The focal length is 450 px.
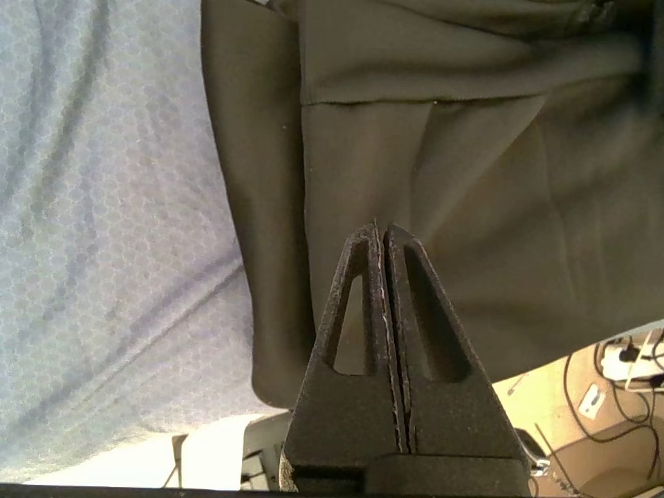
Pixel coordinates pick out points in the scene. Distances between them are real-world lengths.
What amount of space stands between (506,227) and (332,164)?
0.144m

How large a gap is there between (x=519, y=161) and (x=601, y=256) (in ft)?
0.312

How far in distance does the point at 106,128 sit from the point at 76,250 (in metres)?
0.070

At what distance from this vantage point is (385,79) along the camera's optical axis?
0.782ft

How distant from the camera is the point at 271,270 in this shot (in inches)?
9.30

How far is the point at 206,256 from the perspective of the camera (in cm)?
27.6

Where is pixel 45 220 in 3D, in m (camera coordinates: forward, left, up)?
(0.246, 0.156, 0.016)

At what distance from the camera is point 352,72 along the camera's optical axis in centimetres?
23.1

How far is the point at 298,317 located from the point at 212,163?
10.8 centimetres

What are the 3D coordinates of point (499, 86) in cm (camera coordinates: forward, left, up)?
(26.3, -9.9, 9.6)

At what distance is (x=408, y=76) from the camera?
245mm

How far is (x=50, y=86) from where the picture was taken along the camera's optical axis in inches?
9.35

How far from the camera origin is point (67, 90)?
9.41 inches

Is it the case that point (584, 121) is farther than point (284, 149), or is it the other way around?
point (584, 121)

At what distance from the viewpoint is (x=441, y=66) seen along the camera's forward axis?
0.841 ft

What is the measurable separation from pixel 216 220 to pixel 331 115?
3.92 inches

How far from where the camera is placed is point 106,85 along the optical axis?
0.816 ft

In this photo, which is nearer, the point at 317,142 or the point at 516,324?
the point at 317,142

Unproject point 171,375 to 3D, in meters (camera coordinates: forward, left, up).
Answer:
(0.287, 0.102, -0.081)

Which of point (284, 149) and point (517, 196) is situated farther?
point (517, 196)

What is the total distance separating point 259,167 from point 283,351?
0.325 feet
